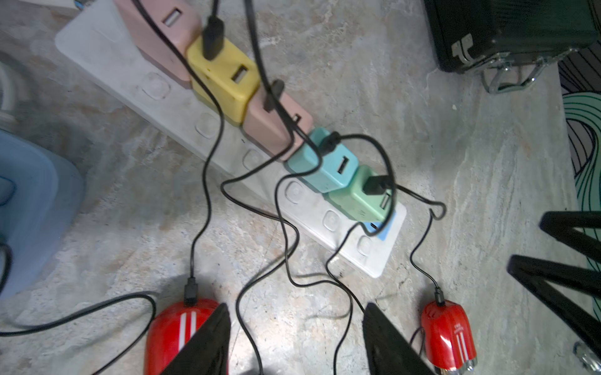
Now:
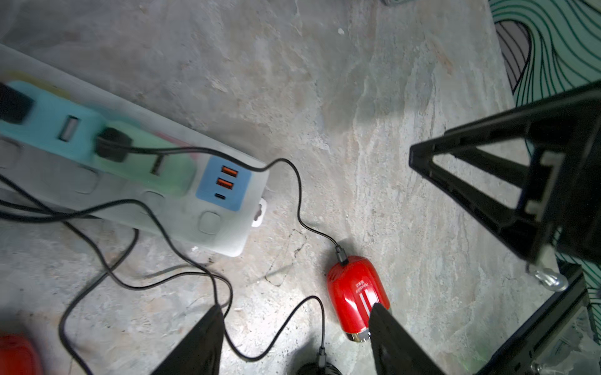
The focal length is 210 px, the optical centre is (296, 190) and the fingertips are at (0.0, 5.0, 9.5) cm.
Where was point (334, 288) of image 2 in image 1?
[431, 324]
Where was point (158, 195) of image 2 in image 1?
[336, 215]
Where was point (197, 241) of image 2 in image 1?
[356, 258]
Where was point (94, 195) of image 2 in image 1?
[299, 205]
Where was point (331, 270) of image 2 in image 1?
[428, 308]
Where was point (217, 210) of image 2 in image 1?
[370, 236]
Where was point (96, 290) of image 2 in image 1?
[265, 278]
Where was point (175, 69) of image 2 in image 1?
[342, 114]
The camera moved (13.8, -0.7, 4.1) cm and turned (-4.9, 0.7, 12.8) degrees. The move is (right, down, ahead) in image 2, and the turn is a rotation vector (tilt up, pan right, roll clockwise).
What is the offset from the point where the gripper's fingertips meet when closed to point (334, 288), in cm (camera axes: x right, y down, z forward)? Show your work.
Match in image 1: (431, 324)
Lens distortion: small
Without the rotation = (431, 324) rotated by (4.9, -0.7, -12.8) degrees = (445, 269)
Shift in x = 445 − 334 = 111 px
Pixels from centre = 445 − 296 = 149 px
Depth = (focal length × move right − pixels from centre × move ahead) ÷ shift = (210 × 13.8 − 149 × 4.1) ÷ 111 = (2898 − 610.9) ÷ 111 = 2287.1 ÷ 111 = 20.6 cm
Right of the camera ≈ 3.7 cm
Down from the camera ≈ 9.0 cm
From the fingertips = (right, down, depth) − fingertips = (3.7, 9.0, 20.6) − (0.0, 5.0, 9.5) = (3.7, 4.0, 11.1) cm
Is that point where the fingertips would close? no
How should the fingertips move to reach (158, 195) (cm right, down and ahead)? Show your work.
Match in image 1: (336, 215)
Lens distortion: small
Without the rotation = (336, 215) rotated by (4.9, -0.7, -12.8) degrees = (336, 188)
Shift in x = 336 − 158 = 178 px
Pixels from centre = 336 − 296 = 40 px
Depth = (focal length × move right − pixels from centre × move ahead) ÷ shift = (210 × 13.8 − 40 × 4.1) ÷ 178 = (2898 − 164) ÷ 178 = 2734 ÷ 178 = 15.4 cm
Right of the camera = (x − centre x) × depth ÷ focal length = (158 − 296) × 15.4 ÷ 210 = -10.1 cm
Down from the camera = (y − centre y) × depth ÷ focal length = (195 − 190) × 15.4 ÷ 210 = 0.4 cm
From the fingertips = (right, down, depth) − fingertips = (-10.1, 0.4, 15.4) − (0.0, 5.0, 9.5) = (-10.1, -4.6, 5.9) cm
Is that point where the fingertips would close? no
